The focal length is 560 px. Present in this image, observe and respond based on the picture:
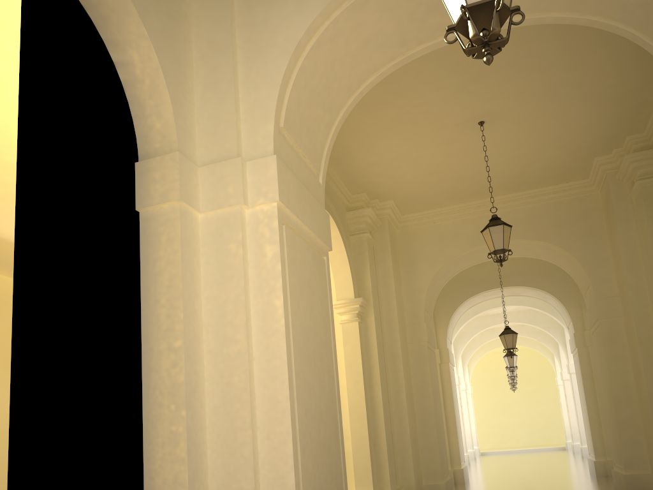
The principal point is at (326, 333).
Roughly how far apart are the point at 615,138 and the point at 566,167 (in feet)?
3.78

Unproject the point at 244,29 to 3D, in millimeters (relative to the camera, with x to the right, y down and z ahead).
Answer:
(-760, -2823, 5181)

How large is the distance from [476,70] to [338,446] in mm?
5876

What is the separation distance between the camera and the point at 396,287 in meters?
12.4

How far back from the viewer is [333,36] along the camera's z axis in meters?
5.28

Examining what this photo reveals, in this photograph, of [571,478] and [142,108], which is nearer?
[142,108]

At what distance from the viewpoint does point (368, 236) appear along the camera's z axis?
1170 centimetres

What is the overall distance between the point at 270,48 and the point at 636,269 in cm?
863

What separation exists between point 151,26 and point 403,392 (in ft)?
28.3

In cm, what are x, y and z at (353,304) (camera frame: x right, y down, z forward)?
(54, -58, 1107)

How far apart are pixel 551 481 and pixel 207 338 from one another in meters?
13.0

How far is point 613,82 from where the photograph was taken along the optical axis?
28.2ft

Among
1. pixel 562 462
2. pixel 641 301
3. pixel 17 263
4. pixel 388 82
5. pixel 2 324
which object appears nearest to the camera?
pixel 17 263

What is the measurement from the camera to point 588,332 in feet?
51.5

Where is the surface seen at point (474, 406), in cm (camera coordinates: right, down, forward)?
(1004, 491, 3782)

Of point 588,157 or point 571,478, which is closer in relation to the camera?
point 588,157

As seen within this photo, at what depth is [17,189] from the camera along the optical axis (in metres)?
3.64

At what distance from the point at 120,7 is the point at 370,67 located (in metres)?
2.61

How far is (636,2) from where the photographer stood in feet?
16.3

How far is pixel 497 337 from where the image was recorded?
95.4ft

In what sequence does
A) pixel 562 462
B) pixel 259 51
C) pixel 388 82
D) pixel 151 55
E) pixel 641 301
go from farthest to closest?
pixel 562 462 → pixel 641 301 → pixel 388 82 → pixel 259 51 → pixel 151 55

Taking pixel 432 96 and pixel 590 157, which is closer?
pixel 432 96

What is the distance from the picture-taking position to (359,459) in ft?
35.0
